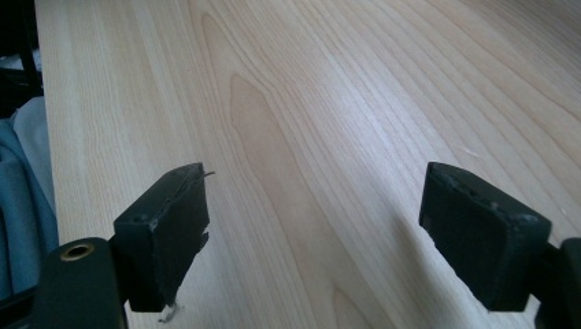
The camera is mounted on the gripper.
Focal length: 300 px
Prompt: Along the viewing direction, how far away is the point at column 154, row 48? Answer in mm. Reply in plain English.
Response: Along the camera's viewing axis, the point at column 154, row 48 is 199 millimetres out.

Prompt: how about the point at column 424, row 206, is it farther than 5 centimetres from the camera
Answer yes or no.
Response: Yes.

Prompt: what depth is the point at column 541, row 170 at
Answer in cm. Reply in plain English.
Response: The point at column 541, row 170 has a depth from the camera of 12 centimetres.

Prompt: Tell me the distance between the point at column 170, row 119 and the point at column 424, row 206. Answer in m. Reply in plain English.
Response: In the real scene, the point at column 170, row 119 and the point at column 424, row 206 are separated by 0.14 metres, point to point.

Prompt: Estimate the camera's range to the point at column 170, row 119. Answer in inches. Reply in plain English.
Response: The distance between the lens and the point at column 170, row 119 is 7 inches.

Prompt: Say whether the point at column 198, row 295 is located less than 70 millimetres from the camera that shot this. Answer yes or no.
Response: No.

